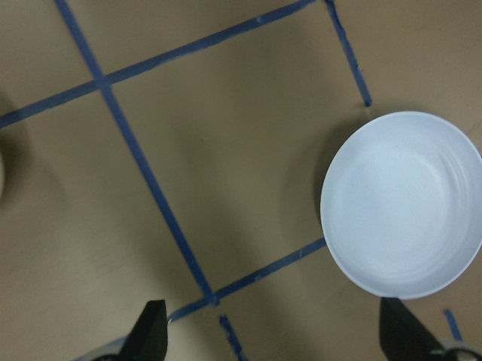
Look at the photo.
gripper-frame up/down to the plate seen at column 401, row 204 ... up: 0.5 centimeters
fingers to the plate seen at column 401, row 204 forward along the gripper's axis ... 23.4 centimeters
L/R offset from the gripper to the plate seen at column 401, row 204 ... right: 16.2 centimeters
